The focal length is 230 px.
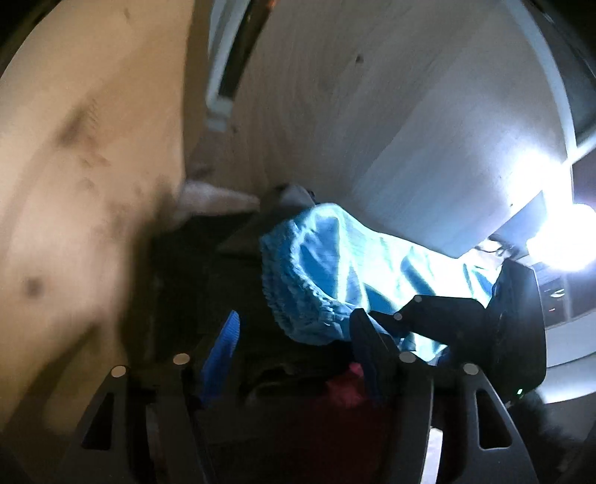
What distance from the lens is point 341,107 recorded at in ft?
0.64

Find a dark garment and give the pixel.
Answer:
[193, 298]

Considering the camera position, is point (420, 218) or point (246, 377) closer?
point (246, 377)

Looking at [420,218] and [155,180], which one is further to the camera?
[420,218]

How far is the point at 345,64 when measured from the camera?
15.6 centimetres

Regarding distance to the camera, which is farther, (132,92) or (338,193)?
(338,193)

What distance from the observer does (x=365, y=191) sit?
0.29 m

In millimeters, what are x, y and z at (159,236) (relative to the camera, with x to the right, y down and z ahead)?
(-134, -14, 195)

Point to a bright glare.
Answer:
(558,238)

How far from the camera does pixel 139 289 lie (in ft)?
0.52

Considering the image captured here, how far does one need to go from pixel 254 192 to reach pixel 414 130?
8.21 inches

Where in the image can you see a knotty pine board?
(74, 186)

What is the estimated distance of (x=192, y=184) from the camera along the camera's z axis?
9.95 inches

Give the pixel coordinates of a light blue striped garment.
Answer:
[335, 275]

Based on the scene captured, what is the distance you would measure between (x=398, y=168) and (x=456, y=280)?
32.8 cm

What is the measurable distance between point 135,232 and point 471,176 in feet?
1.43

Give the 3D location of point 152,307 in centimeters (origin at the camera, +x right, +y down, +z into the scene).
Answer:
(-13.5, 5.4, 18.0)

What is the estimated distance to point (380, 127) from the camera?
0.21m

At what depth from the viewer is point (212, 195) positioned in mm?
260

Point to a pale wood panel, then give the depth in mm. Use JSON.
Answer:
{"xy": [372, 130], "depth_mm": 217}

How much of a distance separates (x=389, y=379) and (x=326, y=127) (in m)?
0.23

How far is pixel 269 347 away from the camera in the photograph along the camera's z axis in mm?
168
